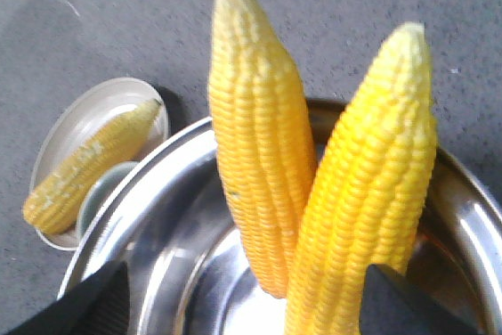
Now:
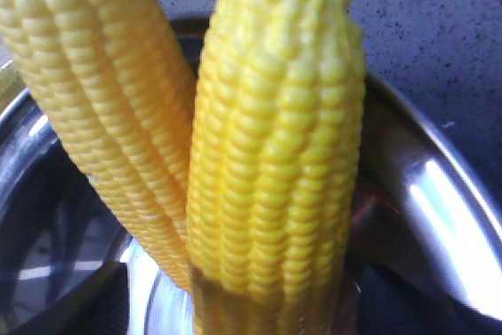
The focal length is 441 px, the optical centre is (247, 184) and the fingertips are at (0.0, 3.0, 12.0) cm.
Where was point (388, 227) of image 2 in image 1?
[433, 262]
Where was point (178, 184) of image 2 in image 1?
[292, 205]
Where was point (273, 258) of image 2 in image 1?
[367, 251]
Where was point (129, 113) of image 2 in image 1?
[278, 156]
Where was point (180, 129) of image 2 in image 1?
[302, 169]
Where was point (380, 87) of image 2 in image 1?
[443, 154]
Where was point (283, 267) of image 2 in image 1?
[371, 259]
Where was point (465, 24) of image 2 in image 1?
[501, 114]
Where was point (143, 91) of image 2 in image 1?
[290, 143]
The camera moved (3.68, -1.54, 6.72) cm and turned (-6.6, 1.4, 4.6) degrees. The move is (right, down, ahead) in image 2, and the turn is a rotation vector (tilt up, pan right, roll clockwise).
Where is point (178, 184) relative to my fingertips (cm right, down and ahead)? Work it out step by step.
Same point in image 1: (292, 205)
Lens distortion: small
With the camera's turn undone = (292, 205) rotated by (6.6, -1.4, -4.6) degrees = (281, 151)
Disparity in x = 281 - 178 = 103 px
Pixels from centre = 281 - 247 = 34 px
Depth = (focal length * move right - pixels from centre * move ahead) / disparity = (441 * 3.68 - 34 * 6.72) / 103 = (1622.88 - 228.48) / 103 = 1394.4 / 103 = 13.5 cm
Right of the camera = (x - centre x) * depth / focal length = (178 - 247) * 13.5 / 441 = -2.1 cm
Down from the camera = (y - centre y) * depth / focal length = (184 - 184) * 13.5 / 441 = 0.0 cm
From the fingertips = (right, down, depth) - fingertips = (-2.1, 0.0, 13.5) - (0.0, 3.0, 12.0) = (-2.1, -3.0, 1.5) cm
Would closing now pinch that exact spot? no
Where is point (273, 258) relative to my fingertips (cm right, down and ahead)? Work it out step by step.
Same point in image 1: (367, 251)
Lens distortion: small
With the camera's turn undone = (367, 251) rotated by (6.6, -1.4, -4.6) degrees = (357, 190)
Disparity in x = 357 - 273 = 84 px
Pixels from centre = 357 - 247 = 110 px
Depth = (focal length * move right - pixels from centre * move ahead) / disparity = (441 * 3.68 - 110 * 6.72) / 84 = (1622.88 - 739.2) / 84 = 883.68 / 84 = 10.5 cm
Right of the camera = (x - centre x) * depth / focal length = (273 - 247) * 10.5 / 441 = 0.6 cm
Down from the camera = (y - centre y) * depth / focal length = (258 - 184) * 10.5 / 441 = 1.8 cm
From the fingertips = (right, down, depth) - fingertips = (0.6, 1.8, 10.5) - (0.0, 3.0, 12.0) = (0.6, -1.2, -1.5) cm
Would closing now pinch that exact spot? maybe
